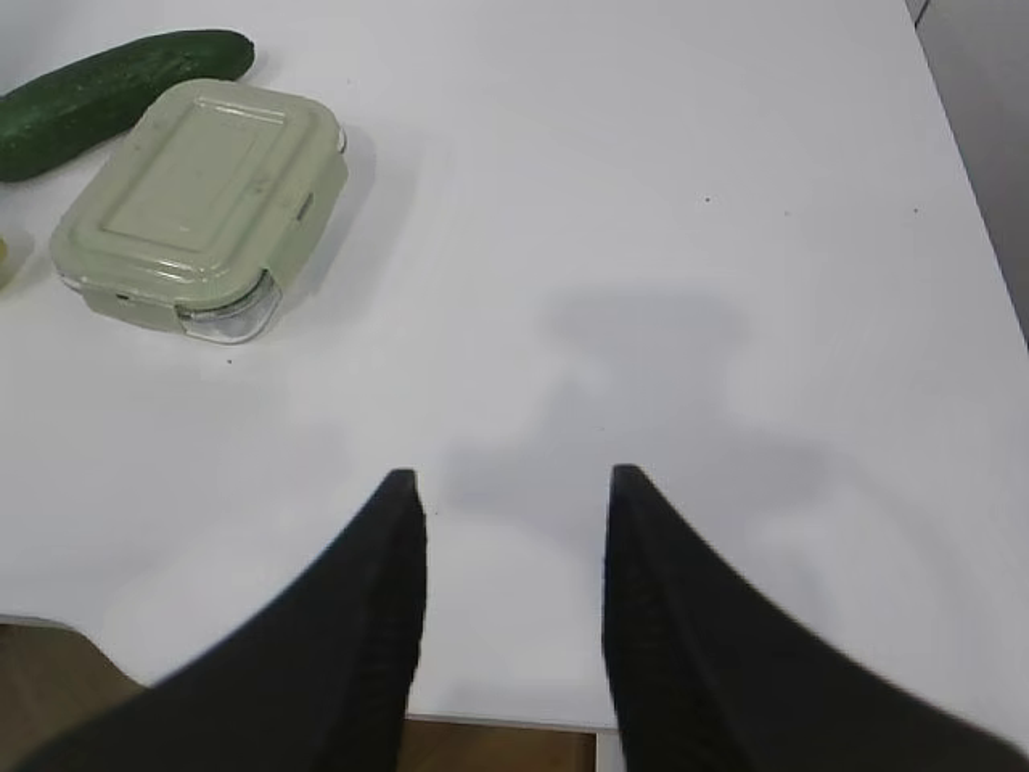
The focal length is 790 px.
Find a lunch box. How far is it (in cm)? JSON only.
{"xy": [196, 206], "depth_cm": 36.9}
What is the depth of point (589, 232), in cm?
45.0
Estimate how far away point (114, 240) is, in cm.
35.5
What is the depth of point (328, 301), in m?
0.416
